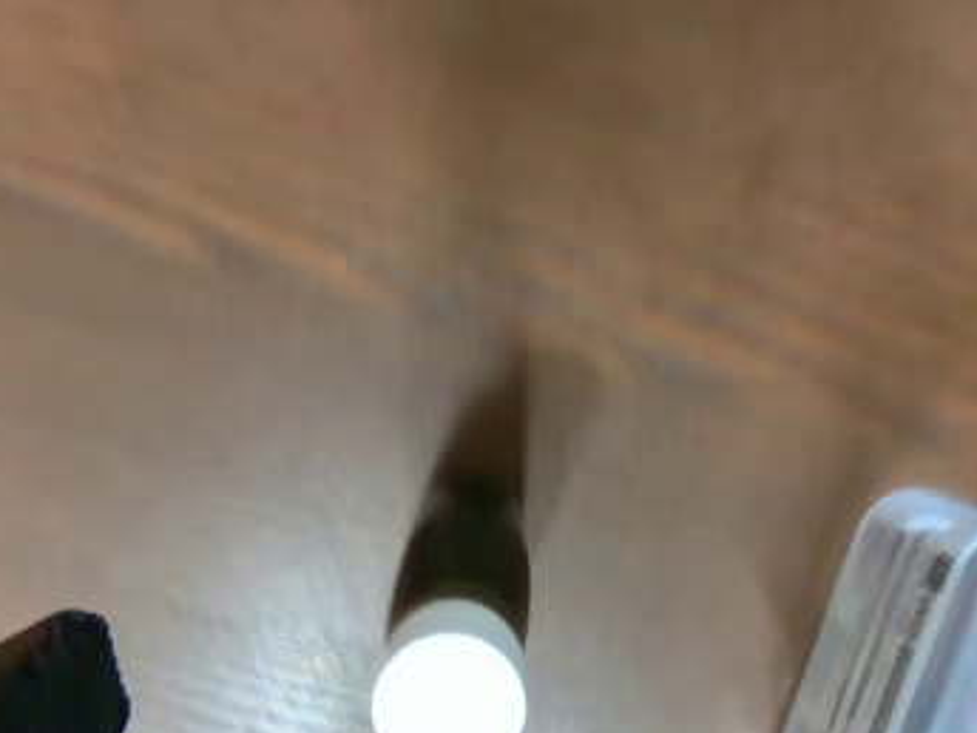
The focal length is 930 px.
Operator: How far ahead of your fingertips is the container at column 890, row 728, counting only the way the gripper faces, in cm? Return JSON.
Robot: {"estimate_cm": 8.8}
Operator: left or right to line up w/ the container at column 890, row 728? Return JSON.
Robot: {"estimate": "right"}
Operator: How should the TCP move vertically in its camera image, up or down, to point straight at the container at column 890, row 728? Return JSON.
Robot: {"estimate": "down"}
